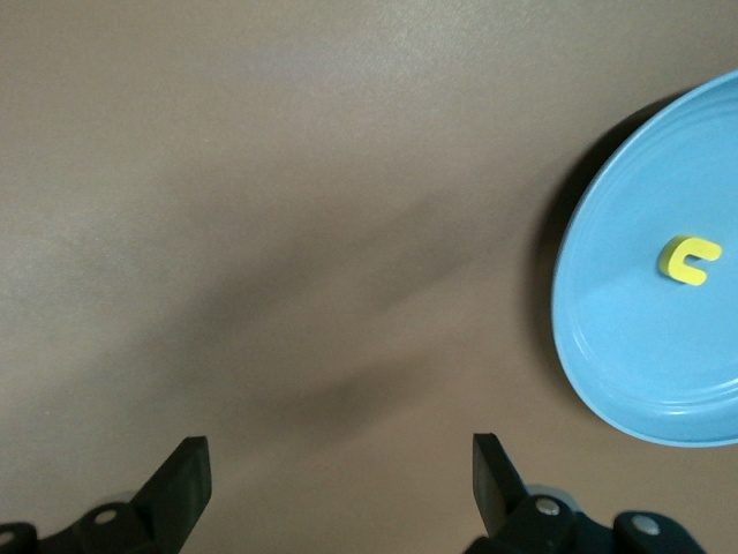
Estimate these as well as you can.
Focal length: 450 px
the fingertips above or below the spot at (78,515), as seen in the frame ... above
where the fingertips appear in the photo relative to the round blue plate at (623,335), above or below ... below
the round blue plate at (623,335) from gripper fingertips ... 173mm
